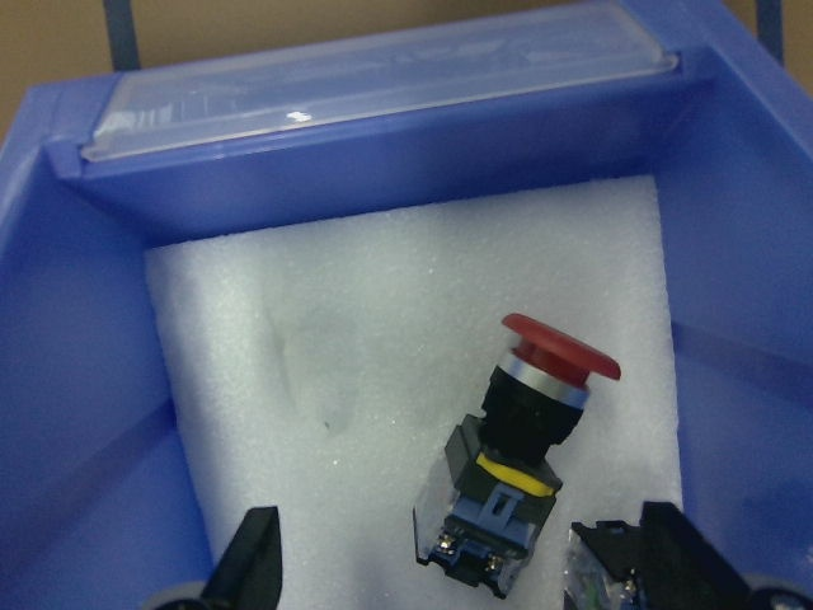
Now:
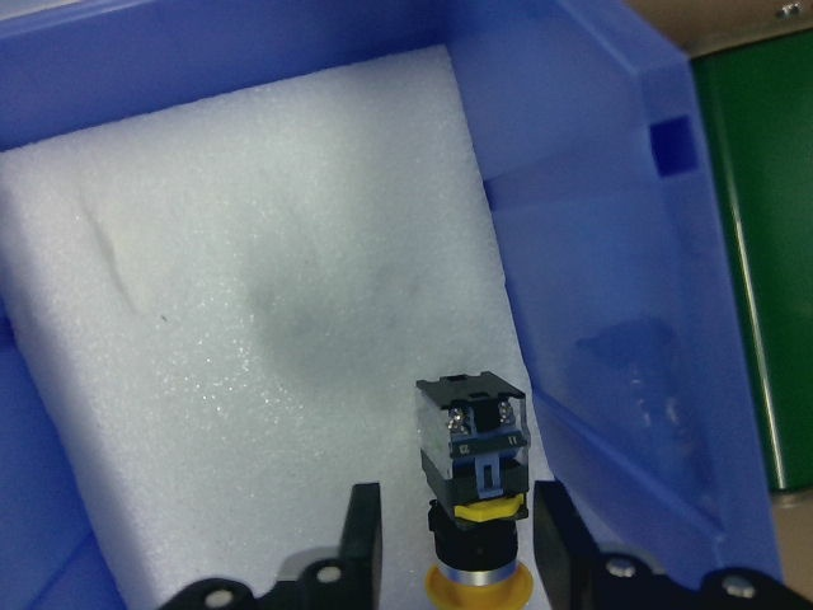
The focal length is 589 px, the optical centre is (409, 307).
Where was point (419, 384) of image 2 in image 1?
[576, 527]
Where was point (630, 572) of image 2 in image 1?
on the gripper
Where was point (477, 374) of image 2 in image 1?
[632, 518]
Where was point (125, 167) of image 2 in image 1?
[310, 269]
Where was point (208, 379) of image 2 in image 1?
[361, 489]
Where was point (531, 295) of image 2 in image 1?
[719, 462]
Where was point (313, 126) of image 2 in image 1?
[504, 248]
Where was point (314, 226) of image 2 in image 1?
[489, 349]
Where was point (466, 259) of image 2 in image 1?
[641, 400]
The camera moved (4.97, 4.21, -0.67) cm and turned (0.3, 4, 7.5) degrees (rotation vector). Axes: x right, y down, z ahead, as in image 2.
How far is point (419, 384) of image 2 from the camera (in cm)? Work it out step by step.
Match in image 1: (576, 527)
Lens distortion: small
With the camera's turn undone = (576, 527) rotated by (-0.3, -4, -7.5) degrees = (560, 506)
Parallax in x = 560 − 419 = 141 px
Pixels from centre = 560 − 409 = 151 px
Depth = (focal length × move right − pixels from centre × move ahead) / parallax = (589 × 4.97 − 151 × (-0.67)) / 141 = (2927.33 − (-101.17)) / 141 = 3028.5 / 141 = 21.5 cm
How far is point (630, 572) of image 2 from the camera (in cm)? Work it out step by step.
Match in image 1: it moves with the camera, so can't triangulate
Estimated depth ≈ 11.0 cm
